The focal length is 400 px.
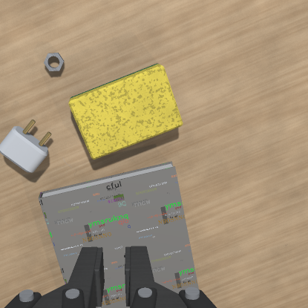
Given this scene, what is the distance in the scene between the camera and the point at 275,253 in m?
0.472

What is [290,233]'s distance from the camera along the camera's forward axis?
0.467 m

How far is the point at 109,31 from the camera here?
0.374 metres

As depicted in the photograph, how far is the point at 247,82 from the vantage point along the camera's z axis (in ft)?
1.340

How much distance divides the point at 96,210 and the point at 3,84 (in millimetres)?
154

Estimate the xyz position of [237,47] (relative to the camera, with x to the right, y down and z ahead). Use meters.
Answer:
(0.080, -0.103, 0.397)

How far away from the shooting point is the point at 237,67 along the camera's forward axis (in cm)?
40.2

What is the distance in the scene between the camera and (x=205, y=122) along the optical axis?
0.414m

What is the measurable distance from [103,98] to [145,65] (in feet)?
0.182

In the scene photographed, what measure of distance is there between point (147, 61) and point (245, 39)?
0.317 feet

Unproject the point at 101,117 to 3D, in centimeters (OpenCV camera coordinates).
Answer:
(-4.9, -3.4, 37.1)

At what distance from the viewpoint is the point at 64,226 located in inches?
16.00

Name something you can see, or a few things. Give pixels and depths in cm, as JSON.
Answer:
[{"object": "sponge", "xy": [125, 110], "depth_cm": 37.2}, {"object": "book", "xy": [118, 225], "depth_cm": 41.5}, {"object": "nut", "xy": [49, 66], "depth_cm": 36.7}, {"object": "charger", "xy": [24, 147], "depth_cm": 36.8}]

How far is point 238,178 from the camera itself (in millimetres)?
438

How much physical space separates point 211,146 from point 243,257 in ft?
0.458
